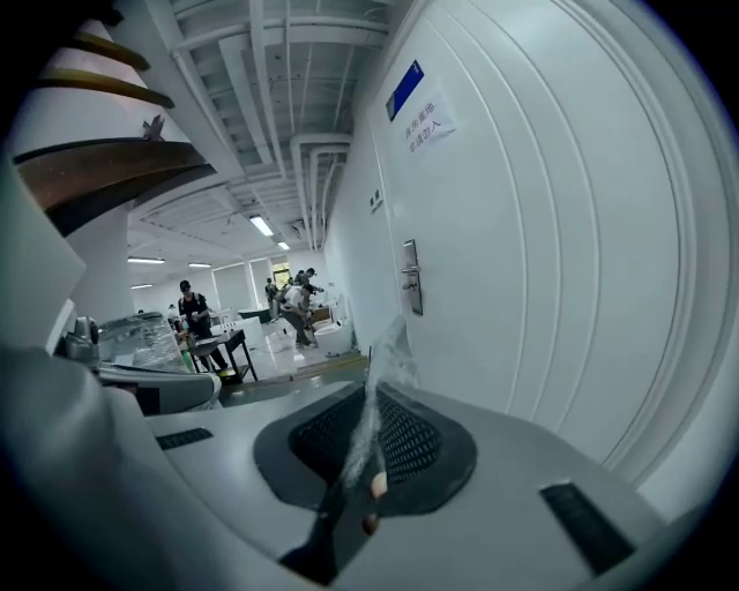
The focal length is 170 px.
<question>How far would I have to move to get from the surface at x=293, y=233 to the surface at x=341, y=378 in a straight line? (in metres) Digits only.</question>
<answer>3.36</answer>
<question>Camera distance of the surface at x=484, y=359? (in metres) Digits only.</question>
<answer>0.47</answer>
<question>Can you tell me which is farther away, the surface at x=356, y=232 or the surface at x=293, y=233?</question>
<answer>surface at x=293, y=233</answer>
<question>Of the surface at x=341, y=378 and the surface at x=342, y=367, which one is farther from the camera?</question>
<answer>surface at x=342, y=367</answer>
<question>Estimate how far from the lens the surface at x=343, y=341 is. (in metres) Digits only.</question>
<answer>2.85</answer>
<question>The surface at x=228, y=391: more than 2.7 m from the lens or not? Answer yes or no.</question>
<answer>no</answer>
